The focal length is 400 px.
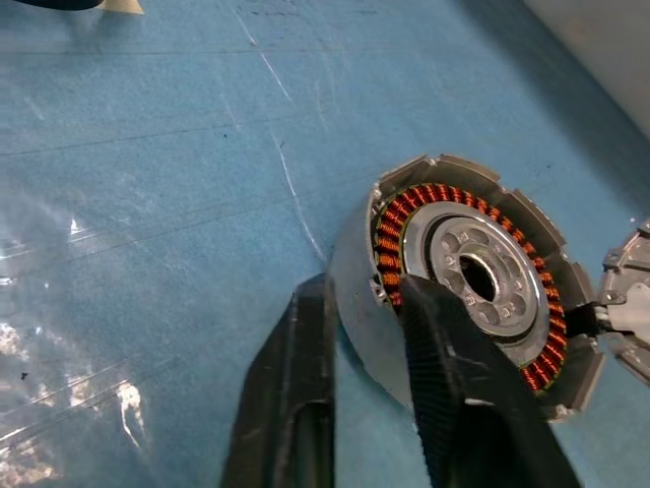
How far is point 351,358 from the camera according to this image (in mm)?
130

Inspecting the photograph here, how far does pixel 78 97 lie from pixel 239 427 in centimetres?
12.8

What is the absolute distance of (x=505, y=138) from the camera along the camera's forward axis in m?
0.245

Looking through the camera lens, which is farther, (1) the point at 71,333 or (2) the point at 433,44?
(2) the point at 433,44

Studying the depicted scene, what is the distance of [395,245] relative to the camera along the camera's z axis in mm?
120

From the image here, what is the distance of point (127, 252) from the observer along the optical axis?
0.116 metres

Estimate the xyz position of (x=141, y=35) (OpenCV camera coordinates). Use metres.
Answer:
(-0.073, -0.087, 0.161)

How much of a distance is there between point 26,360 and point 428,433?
9.5 centimetres

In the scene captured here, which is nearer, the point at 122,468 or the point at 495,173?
the point at 122,468

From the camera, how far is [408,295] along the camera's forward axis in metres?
0.089

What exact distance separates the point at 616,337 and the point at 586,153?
206 mm

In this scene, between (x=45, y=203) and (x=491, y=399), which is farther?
(x=45, y=203)

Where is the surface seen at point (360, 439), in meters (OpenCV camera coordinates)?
(0.012, 0.057, 0.117)

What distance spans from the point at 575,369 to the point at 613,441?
0.222 feet

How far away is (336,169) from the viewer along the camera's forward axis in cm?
16.8

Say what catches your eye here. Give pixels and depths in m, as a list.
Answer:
- motor housing [463, 276]: 0.125 m

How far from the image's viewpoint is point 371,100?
0.675 ft

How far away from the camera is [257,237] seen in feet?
0.446
